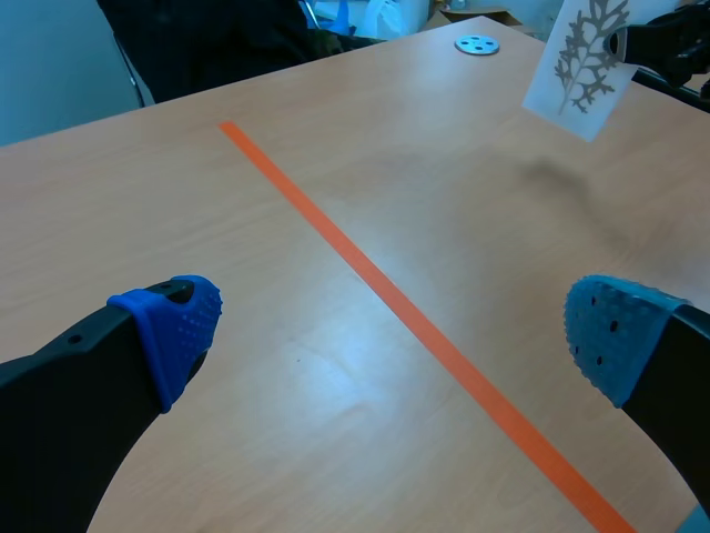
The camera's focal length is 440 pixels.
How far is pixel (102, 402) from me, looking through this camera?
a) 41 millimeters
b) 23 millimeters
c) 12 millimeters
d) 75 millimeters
d
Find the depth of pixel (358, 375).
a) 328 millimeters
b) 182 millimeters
a
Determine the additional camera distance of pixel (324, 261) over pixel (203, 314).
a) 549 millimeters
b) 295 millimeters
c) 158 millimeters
b
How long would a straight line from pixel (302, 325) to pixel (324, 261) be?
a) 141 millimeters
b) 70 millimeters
b
